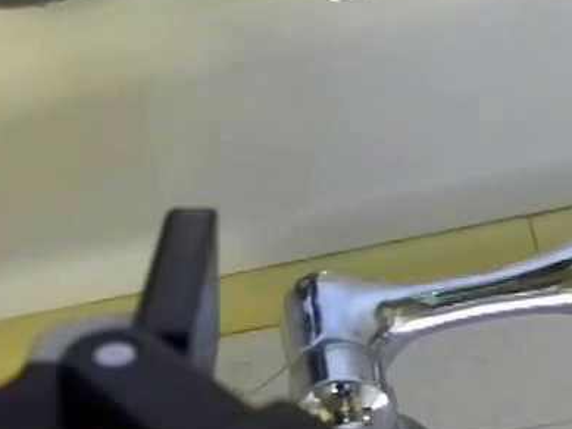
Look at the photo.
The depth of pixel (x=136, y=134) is 58.4 centimetres.
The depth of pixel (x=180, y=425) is 10.2 centimetres.
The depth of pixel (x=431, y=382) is 44.9 centimetres.
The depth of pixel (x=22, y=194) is 56.9 centimetres.
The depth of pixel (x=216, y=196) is 54.4 centimetres.
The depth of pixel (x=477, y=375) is 45.0 centimetres.
